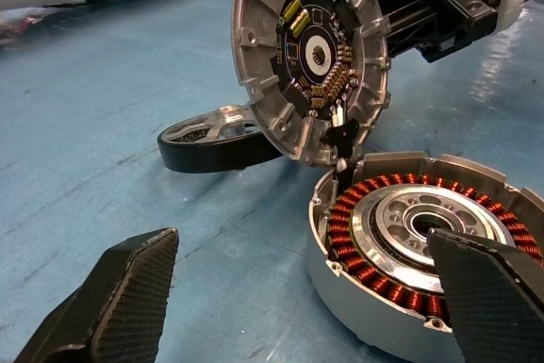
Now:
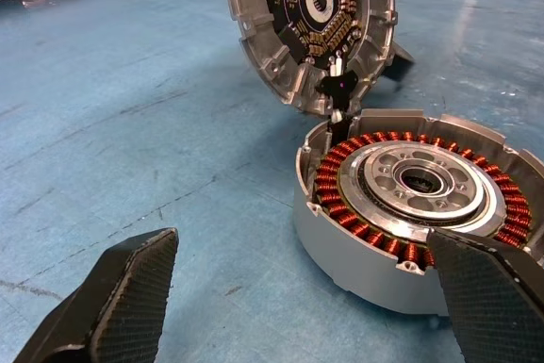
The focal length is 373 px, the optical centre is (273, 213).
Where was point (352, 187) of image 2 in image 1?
[365, 238]
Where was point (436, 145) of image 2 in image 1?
[439, 186]
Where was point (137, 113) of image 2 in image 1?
[135, 163]
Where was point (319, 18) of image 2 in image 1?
[318, 71]
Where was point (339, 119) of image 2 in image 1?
[344, 167]
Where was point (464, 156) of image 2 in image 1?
[467, 196]
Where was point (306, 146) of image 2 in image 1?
[316, 198]
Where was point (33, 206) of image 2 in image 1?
[40, 273]
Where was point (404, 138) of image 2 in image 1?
[408, 180]
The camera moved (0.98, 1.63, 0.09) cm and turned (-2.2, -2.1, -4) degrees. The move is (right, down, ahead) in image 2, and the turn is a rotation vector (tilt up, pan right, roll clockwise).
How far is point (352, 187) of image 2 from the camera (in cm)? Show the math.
In image 1: (365, 238)
Lens distortion: small
With the camera's turn undone = (365, 238) rotated by (2.2, 2.1, 4) degrees = (378, 231)
Parallax in y = 231 − 187 = 44 px
Pixels from centre = 231 − 213 = 18 px
Depth = (focal length × move down − pixels from centre × move ahead) / parallax = (373 × 1.63 − 18 × 0.09) / 44 = (607.99 − 1.62) / 44 = 606.37 / 44 = 13.8 cm
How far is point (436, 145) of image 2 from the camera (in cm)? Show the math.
In image 1: (439, 186)
Lens distortion: small
With the camera's turn undone = (439, 186) rotated by (2.2, 2.1, 4) degrees = (458, 183)
Parallax in y = 183 − 145 = 38 px
Pixels from centre = 183 − 213 = -30 px
Depth = (focal length × move down − pixels from centre × move ahead) / parallax = (373 × 1.63 − (-30) × 0.09) / 38 = (607.99 − (-2.7)) / 38 = 610.69 / 38 = 16.1 cm
